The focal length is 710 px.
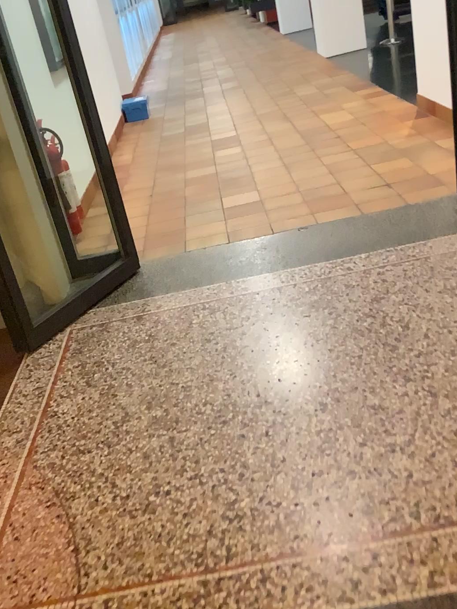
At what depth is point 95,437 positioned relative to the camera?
7.93 ft

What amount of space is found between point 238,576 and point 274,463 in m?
0.43

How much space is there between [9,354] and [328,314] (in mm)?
1434

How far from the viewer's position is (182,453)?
2.24 m

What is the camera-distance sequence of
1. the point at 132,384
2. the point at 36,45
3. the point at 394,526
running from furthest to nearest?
the point at 36,45
the point at 132,384
the point at 394,526

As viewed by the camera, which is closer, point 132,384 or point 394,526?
point 394,526

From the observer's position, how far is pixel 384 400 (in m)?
2.29

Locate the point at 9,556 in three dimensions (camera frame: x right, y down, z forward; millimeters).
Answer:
(-608, 700, 1960)

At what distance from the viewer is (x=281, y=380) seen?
251cm

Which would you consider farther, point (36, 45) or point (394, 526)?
point (36, 45)

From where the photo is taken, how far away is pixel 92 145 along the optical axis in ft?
11.2

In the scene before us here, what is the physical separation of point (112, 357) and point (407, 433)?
4.33ft

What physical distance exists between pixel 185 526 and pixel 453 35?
107 inches

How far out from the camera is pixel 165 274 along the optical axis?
3622mm

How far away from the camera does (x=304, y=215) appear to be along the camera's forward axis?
4032 mm

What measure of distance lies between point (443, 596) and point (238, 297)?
1.82 meters

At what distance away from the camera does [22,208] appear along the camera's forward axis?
339 cm

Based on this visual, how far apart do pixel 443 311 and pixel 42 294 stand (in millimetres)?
1887

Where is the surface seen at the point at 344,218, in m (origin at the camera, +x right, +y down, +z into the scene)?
(0.63, -0.47, 3.87)

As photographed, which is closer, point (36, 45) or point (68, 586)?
point (68, 586)

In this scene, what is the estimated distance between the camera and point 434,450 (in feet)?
6.63

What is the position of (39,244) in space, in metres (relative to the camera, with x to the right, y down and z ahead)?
(-0.94, -0.30, 3.50)

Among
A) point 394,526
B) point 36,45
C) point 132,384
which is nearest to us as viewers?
point 394,526
